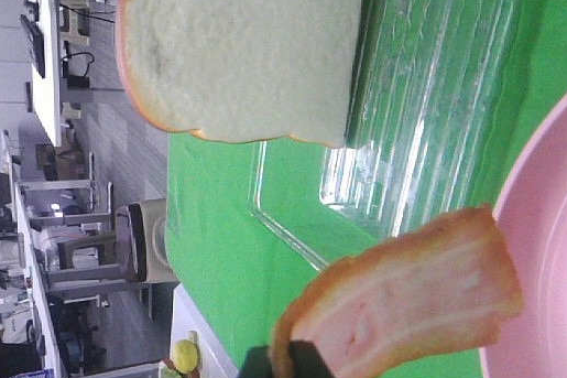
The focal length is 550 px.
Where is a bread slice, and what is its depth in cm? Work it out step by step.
Position in the image: (226, 68)
Edge pixels: (120, 71), (351, 71)
Size in pixels = 351 - 120 = 231 px
True size ≈ 13.0 cm
Distance = focal length * true size / size in pixels = 550 * 13.0 / 231 = 31.0 cm
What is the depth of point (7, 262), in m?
3.81
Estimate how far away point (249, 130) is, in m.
0.31
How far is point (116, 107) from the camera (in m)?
3.75
